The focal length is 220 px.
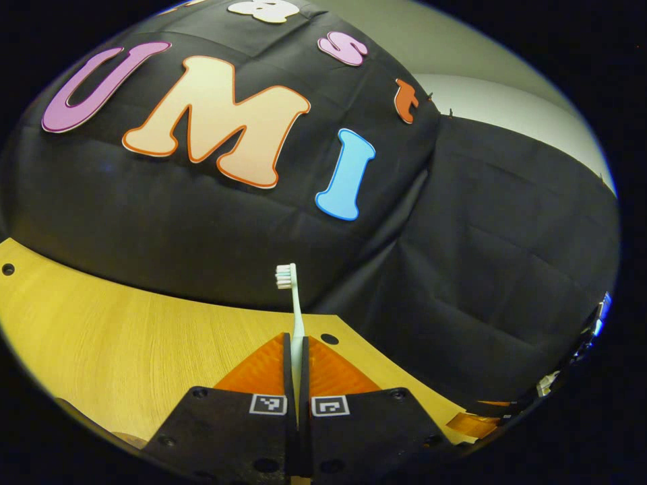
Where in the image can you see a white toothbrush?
(297, 323)

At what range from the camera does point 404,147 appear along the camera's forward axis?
2.254 ft

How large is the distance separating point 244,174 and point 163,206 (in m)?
0.184

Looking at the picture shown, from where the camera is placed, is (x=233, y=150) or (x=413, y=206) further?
(x=413, y=206)

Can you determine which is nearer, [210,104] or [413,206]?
[210,104]

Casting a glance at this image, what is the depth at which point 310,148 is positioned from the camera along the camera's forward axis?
0.483 meters

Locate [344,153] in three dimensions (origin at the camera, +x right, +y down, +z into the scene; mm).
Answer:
(61, -273, 542)

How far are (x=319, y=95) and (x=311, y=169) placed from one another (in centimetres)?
24.6

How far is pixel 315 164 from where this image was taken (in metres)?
0.506

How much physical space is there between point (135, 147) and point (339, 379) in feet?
1.567

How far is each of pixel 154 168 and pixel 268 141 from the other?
0.249 m

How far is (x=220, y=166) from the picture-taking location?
37.3 centimetres

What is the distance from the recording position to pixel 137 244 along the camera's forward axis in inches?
12.24

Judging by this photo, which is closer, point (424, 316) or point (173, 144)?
point (173, 144)

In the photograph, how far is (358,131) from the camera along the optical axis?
555 mm

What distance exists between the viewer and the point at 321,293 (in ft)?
2.087

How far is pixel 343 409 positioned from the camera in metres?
0.057

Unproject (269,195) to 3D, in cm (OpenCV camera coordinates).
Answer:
(-11.7, -11.9, 45.7)
